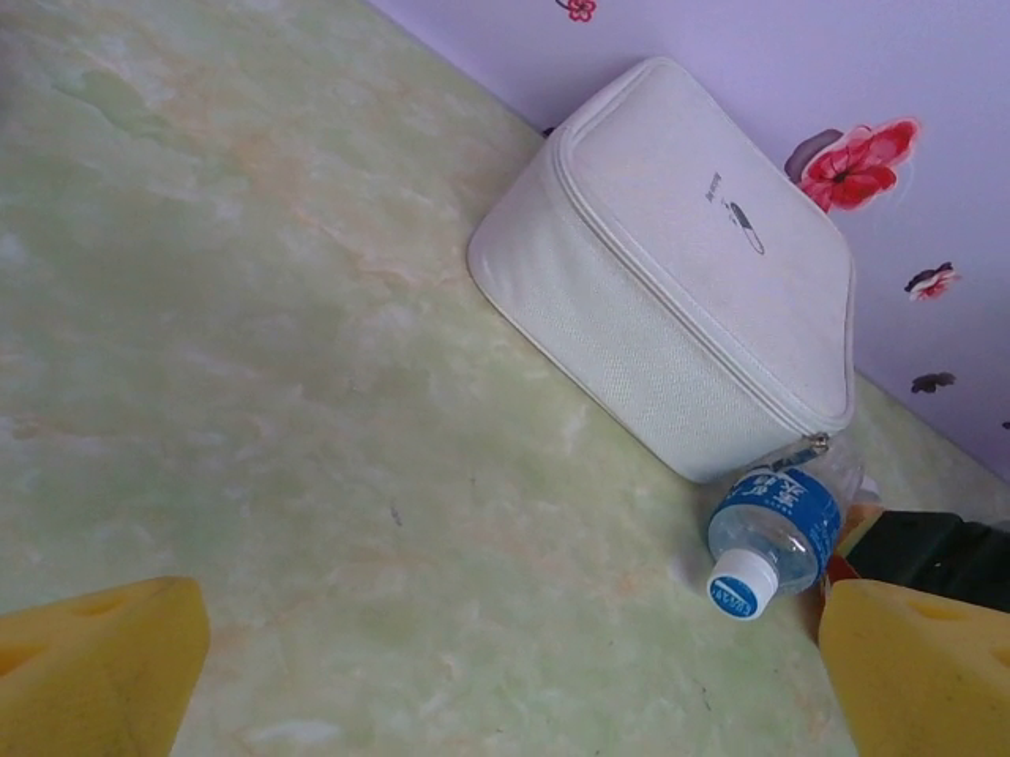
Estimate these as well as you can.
Between the white box at pixel x=650, y=251 and the blue-labelled bottle, the tinier object in reality is the blue-labelled bottle.
Toward the white box at pixel x=650, y=251, the blue-labelled bottle must move in the image in this vertical direction: up.
To be in the horizontal centre of the wrist-camera image, the blue-labelled bottle would need to be nudged to the left.
